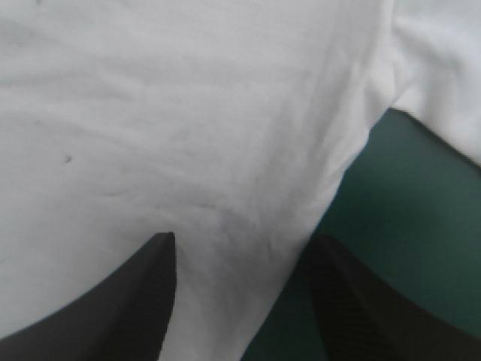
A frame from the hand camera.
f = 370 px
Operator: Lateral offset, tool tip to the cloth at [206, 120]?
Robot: left: 1.3 cm
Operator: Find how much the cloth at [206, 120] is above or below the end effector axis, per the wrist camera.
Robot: up: 4.1 cm
